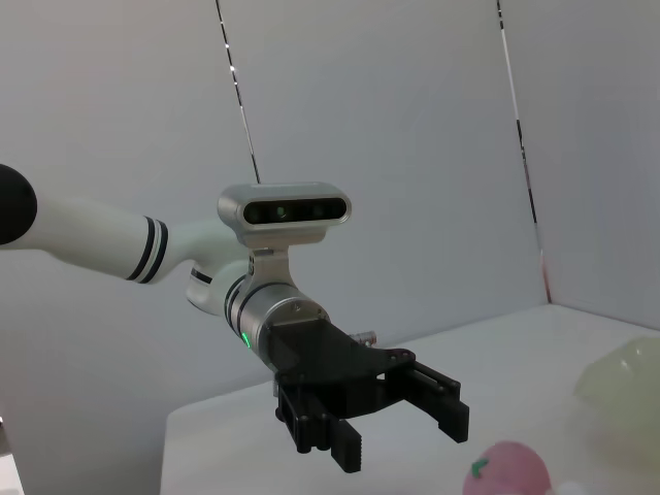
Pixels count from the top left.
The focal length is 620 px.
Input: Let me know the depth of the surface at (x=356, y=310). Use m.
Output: Roughly 0.923 m.
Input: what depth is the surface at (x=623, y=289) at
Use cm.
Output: Roughly 80.2 cm.
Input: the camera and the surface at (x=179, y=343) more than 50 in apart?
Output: no
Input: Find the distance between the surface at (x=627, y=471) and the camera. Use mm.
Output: Roughly 475 mm from the viewpoint.
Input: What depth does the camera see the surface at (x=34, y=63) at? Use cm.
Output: The depth is 80.0 cm.
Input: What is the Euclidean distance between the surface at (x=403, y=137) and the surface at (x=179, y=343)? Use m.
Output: ~0.433 m
